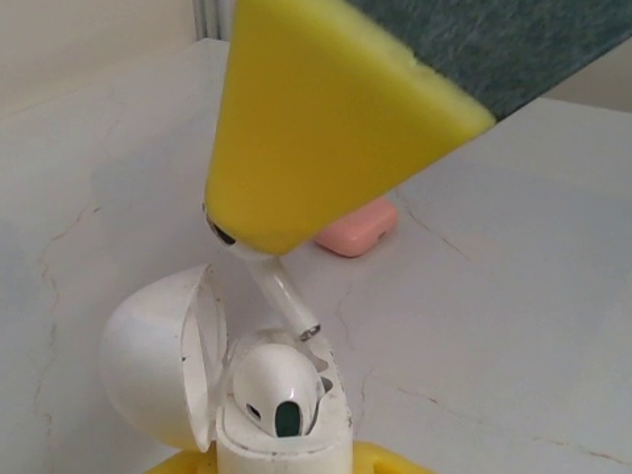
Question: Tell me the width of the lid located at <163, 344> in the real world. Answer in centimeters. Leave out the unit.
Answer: 1.9

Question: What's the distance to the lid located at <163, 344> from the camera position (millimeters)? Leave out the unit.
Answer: 69

